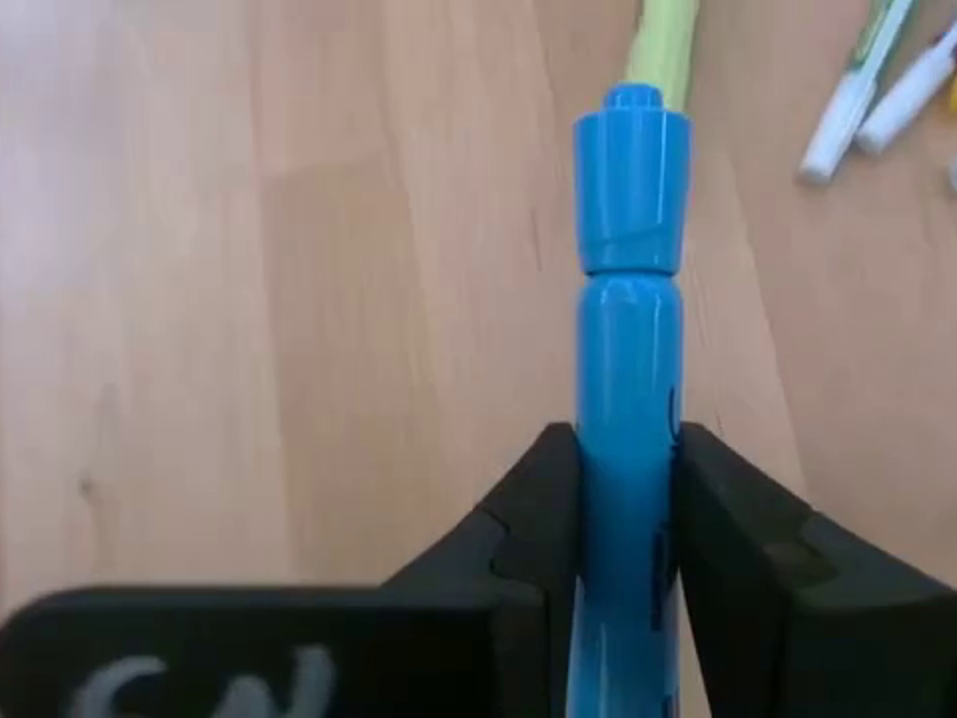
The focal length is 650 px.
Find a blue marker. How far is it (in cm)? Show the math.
Position in the image: (633, 138)
Opposite edges: (579, 400), (678, 401)
Apparent size = √((678 - 579)² + (401 - 400)²) = 99 px
True size ≈ 1.5 cm
Depth = focal length · true size / apparent size = 650 · 1.5 / 99 = 9.8 cm
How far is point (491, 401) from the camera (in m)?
0.18
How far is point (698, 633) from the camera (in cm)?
9.1
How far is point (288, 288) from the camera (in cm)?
19.4
